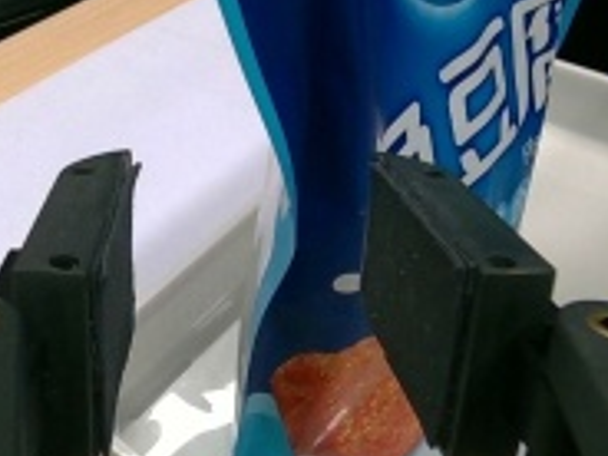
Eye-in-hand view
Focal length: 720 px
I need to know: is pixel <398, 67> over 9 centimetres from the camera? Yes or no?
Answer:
yes
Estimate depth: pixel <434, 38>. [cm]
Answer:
about 15.7 centimetres
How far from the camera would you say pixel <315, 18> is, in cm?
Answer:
about 12.4 centimetres
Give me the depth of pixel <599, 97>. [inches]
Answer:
about 16.1 inches
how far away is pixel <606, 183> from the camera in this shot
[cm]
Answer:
about 40.3 centimetres
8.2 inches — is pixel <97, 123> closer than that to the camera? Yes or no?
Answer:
no
